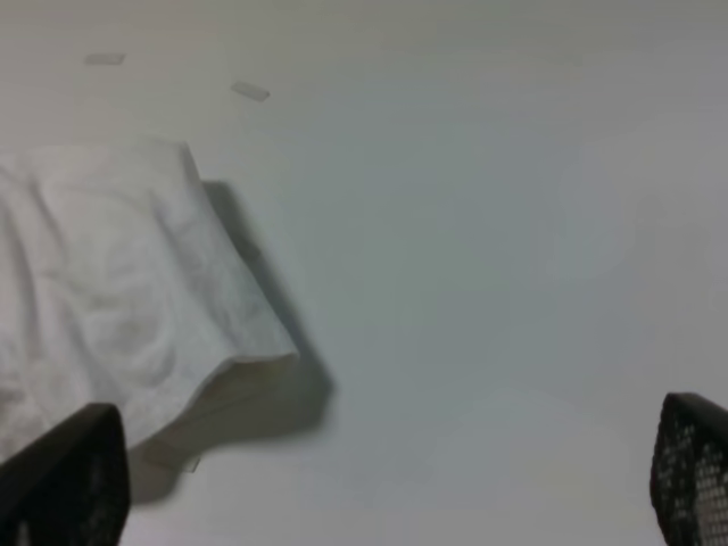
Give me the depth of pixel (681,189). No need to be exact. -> 450 millimeters
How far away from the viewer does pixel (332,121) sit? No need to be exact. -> 505 millimeters
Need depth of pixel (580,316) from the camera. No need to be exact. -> 402 millimeters
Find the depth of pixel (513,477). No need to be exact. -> 351 millimeters
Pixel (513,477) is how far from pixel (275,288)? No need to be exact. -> 177 millimeters
